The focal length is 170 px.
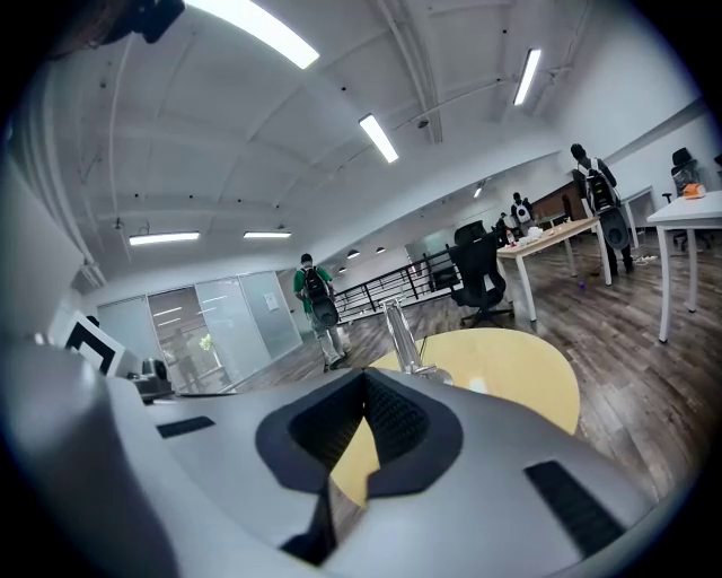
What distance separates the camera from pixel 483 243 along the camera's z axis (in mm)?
1370

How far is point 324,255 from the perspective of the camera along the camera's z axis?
519.0 cm

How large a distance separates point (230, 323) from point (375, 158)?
5.069m

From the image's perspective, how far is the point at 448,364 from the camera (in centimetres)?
43.5

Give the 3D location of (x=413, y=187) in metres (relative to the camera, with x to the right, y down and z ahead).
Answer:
(1.177, -2.269, 3.614)

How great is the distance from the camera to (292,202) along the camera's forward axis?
415.6 centimetres

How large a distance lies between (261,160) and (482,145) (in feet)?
15.059

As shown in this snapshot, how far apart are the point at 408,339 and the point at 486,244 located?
5.066 feet

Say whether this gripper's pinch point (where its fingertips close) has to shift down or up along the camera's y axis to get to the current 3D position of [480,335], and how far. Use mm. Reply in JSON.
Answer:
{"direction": "down", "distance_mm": 115}

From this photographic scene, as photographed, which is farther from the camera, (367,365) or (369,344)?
(369,344)

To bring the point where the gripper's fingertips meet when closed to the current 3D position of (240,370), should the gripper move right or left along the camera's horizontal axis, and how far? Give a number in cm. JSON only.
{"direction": "left", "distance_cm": 276.2}

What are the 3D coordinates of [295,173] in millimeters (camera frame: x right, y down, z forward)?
(-1474, -2407, 3167)

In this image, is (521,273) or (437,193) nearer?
(521,273)

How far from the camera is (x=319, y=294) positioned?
2.166m

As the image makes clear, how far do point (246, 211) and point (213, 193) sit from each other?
0.884 metres

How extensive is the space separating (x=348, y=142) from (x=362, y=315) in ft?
14.193

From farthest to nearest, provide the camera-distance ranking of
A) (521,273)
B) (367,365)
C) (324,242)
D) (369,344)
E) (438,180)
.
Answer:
(324,242) → (438,180) → (369,344) → (367,365) → (521,273)

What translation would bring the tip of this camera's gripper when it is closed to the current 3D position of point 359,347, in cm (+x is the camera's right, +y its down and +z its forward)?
(-6.0, 101.5, 270.9)

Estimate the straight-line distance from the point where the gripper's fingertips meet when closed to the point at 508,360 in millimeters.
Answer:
437

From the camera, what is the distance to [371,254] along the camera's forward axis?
6369mm

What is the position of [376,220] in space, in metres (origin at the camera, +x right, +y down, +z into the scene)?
(0.333, -1.639, 4.214)

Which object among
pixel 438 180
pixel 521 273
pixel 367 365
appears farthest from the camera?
pixel 438 180

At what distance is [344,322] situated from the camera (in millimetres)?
5196

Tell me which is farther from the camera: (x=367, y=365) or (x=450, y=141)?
(x=450, y=141)

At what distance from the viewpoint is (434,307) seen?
125.53 inches

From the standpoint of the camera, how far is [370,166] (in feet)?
11.928

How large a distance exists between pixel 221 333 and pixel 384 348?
3565mm
